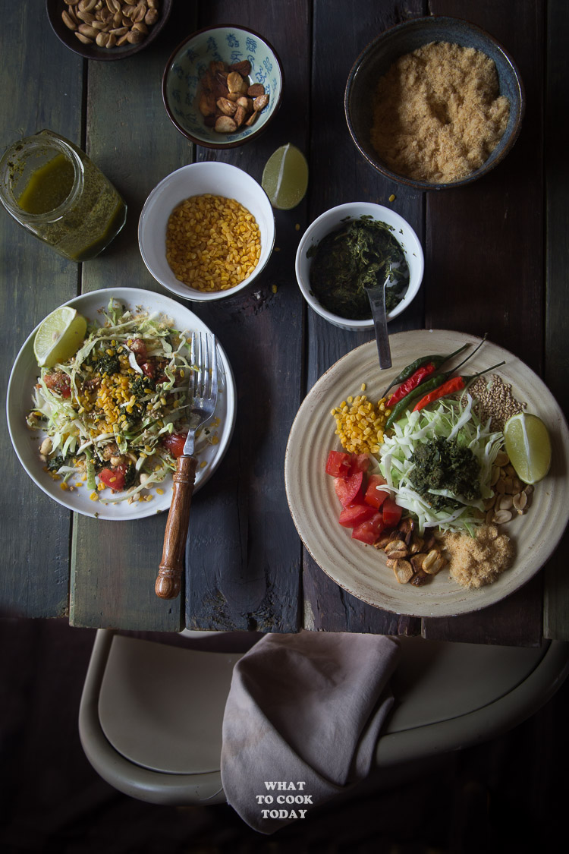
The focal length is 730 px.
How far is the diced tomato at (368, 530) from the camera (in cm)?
56.2
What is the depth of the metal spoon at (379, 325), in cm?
55.0
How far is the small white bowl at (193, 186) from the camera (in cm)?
59.7
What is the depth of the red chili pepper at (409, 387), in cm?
57.0
